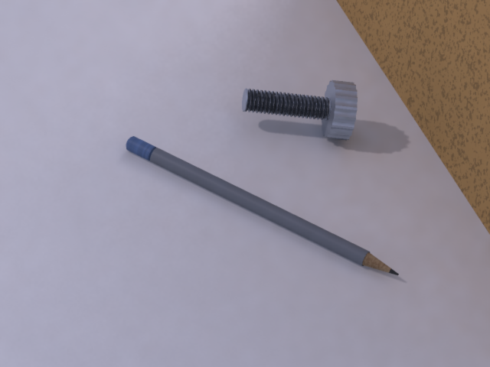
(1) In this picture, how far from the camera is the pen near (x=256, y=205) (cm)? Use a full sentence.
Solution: The z-distance from the camera to the pen near (x=256, y=205) is 73.6 cm.
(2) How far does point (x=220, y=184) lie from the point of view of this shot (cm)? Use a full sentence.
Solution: Looking through the camera, point (x=220, y=184) is about 74.3 cm away.
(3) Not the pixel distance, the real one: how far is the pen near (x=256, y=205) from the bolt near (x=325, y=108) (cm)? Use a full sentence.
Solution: Between the pen near (x=256, y=205) and the bolt near (x=325, y=108), the distance is 8.3 cm.
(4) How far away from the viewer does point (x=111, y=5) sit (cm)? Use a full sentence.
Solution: Measured from the camera, point (x=111, y=5) is 87.7 cm away.
